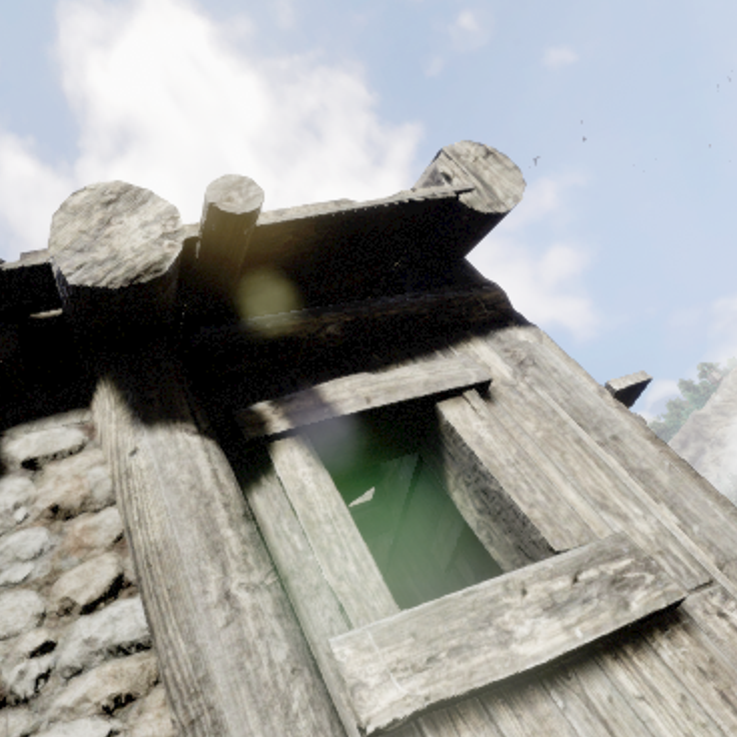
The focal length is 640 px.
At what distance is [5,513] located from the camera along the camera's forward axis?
2406 mm

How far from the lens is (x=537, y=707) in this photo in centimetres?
233

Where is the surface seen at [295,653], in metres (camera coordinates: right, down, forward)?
(-0.25, 0.94, 2.11)

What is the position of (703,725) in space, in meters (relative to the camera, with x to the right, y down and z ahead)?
(1.13, 1.23, 2.39)

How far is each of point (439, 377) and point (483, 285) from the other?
3.09 feet

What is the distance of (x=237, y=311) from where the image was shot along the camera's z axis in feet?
13.7

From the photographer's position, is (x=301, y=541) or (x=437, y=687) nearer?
(x=437, y=687)

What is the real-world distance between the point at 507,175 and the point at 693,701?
2790 mm

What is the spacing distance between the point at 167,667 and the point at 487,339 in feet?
8.36

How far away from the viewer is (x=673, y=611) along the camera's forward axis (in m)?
2.71

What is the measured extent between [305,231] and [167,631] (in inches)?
83.8

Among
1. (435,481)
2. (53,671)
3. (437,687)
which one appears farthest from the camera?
(435,481)

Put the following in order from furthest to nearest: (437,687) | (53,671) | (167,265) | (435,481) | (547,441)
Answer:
(435,481), (547,441), (167,265), (437,687), (53,671)

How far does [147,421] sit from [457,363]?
1.69 meters

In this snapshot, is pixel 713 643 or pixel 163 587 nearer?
pixel 163 587

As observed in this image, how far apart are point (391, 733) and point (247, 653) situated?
57 centimetres

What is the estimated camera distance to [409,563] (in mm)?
5681

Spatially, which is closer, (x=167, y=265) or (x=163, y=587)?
(x=163, y=587)

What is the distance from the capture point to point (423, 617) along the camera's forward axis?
7.87ft

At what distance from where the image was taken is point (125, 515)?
2.44 meters

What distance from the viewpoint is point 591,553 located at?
2.74 m

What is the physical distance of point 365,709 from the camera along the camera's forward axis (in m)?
2.13

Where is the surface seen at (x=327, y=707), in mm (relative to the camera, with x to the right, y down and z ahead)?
(-141, 1072, 2044)
